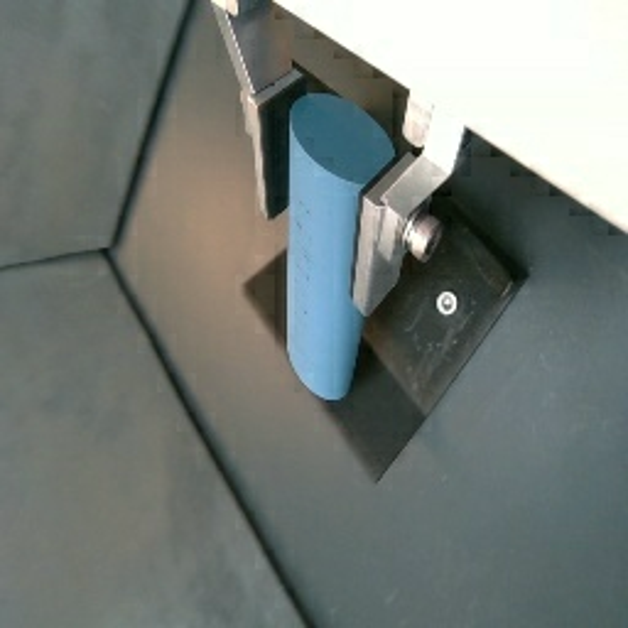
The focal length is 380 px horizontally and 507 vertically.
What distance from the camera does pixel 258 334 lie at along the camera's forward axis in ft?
0.94

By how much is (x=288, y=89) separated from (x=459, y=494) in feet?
0.60

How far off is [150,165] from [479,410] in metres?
0.31

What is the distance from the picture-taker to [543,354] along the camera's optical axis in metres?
0.19

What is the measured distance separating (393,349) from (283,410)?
96 millimetres

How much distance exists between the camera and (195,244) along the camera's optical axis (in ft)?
1.05

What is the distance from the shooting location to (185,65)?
0.31 metres

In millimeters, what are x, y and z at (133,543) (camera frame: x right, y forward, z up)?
(-132, 289, -131)

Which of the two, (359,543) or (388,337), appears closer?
(388,337)

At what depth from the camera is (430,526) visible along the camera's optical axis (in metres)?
0.23

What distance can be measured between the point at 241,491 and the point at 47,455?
164mm

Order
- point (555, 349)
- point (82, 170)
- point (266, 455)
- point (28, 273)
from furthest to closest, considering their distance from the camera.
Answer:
point (28, 273) → point (82, 170) → point (266, 455) → point (555, 349)

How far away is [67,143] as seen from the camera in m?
0.34

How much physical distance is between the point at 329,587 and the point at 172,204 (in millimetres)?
261

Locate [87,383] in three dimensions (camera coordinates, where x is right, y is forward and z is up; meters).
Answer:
(-0.194, 0.336, -0.047)

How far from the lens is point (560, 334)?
184 millimetres

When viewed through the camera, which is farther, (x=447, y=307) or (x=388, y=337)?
(x=388, y=337)

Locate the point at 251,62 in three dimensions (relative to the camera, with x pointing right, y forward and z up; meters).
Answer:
(-0.018, 0.121, 0.060)

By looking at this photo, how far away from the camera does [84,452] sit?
315 mm

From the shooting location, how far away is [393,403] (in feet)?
0.71

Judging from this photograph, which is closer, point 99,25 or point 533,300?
point 533,300

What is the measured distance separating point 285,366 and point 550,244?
17.1cm

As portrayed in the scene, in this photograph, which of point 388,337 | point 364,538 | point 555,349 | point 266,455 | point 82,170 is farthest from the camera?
point 82,170
